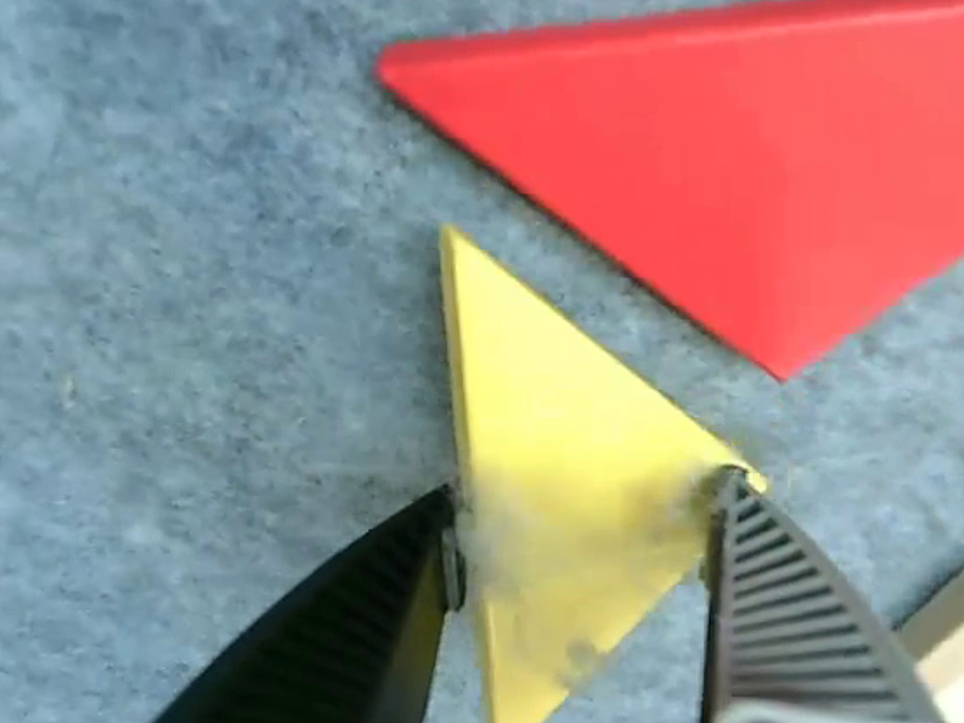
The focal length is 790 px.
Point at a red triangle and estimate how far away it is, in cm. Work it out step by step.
Pixel: (781, 163)
Edges: (721, 11), (760, 362)
Apparent span = √((760 - 721)² + (362 - 11)²) = 353 px
Actual span ≈ 4.3 cm
Depth = focal length · actual span / apparent span = 790 · 4.3 / 353 = 9.6 cm
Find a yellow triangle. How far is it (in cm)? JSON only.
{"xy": [584, 467], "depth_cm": 11.2}
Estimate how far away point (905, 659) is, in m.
0.08
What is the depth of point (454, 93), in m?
0.09
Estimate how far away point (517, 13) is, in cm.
8.5
